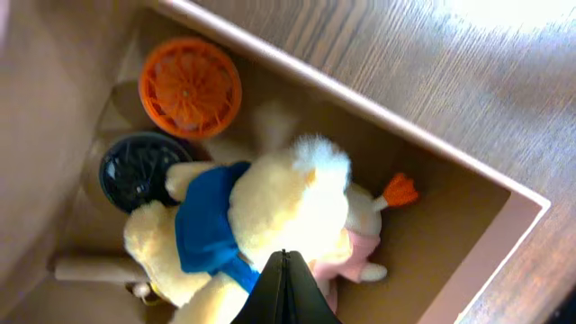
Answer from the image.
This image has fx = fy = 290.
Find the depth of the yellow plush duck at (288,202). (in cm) 10.9 centimetres
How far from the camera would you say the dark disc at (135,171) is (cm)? 15.9 centimetres
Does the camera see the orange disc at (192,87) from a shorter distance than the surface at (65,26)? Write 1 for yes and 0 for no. 0
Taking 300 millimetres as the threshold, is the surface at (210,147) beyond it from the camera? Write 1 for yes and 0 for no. 0
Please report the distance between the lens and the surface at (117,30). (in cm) 15.0 centimetres
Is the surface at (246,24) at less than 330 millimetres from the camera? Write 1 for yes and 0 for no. 1
